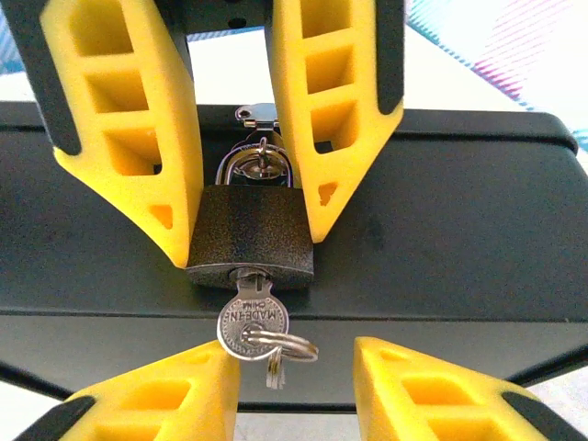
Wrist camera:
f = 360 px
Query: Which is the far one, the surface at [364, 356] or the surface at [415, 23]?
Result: The surface at [415, 23].
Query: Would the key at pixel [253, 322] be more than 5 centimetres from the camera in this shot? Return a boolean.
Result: True
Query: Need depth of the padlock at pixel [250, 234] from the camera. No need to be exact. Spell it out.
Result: Nine centimetres.
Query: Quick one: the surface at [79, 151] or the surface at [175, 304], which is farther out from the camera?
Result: The surface at [175, 304].
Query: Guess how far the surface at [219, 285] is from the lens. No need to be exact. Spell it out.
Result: Ten centimetres.
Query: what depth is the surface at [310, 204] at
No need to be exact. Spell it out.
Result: Nine centimetres.
